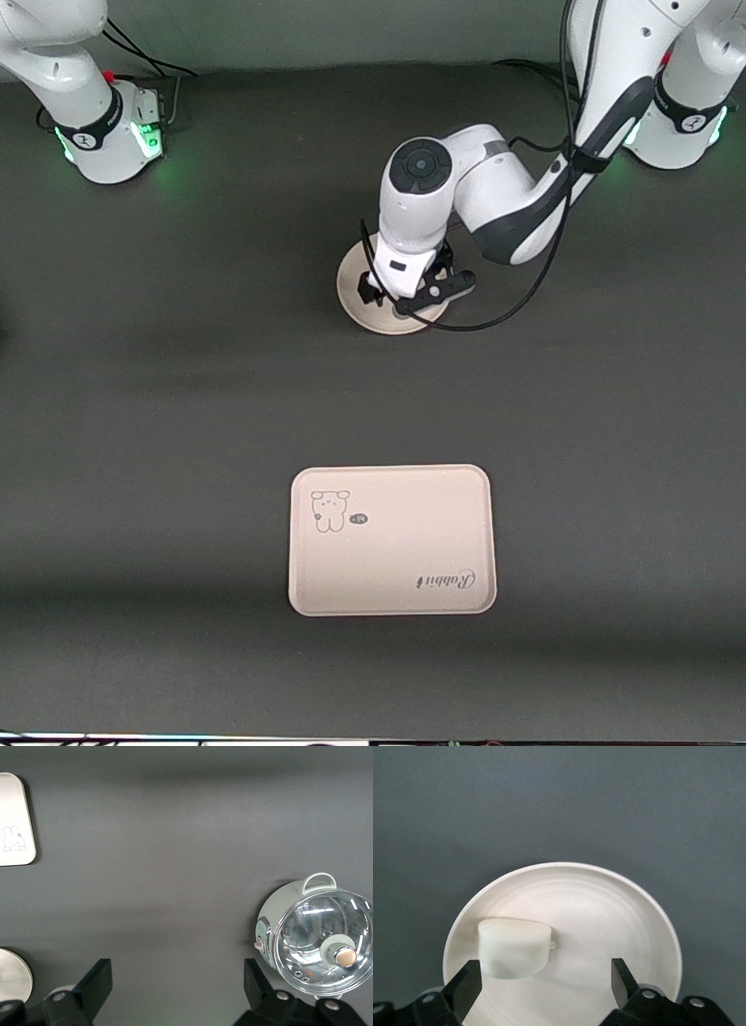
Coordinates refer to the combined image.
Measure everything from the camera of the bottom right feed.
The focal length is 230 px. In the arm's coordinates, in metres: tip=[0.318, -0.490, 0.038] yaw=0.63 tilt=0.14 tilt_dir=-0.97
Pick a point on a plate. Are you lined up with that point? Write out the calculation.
Plate: at (606, 915)
Where the gripper would land: (549, 950)
Gap right in the image ≈ 0.051 m
Gap up in the image ≈ 0.029 m
Image right, in the arm's axes = (cos(yaw), sin(yaw)) = (cos(0.63), sin(0.63)) = (0.808, 0.589)
Image up, in the arm's axes = (-sin(yaw), cos(yaw)) = (-0.589, 0.808)
Move = gap right × image right + gap up × image up = 0.051 × (0.808, 0.589) + 0.029 × (-0.589, 0.808) = (0.024, 0.053) m
Goal = tip + move = (0.318, -0.490) + (0.024, 0.053) = (0.342, -0.437) m
Distance to move = √(0.024² + 0.053²) = 0.058 m
Lined up (within 0.02 m)? 0.058 ≥ 0.02, so no
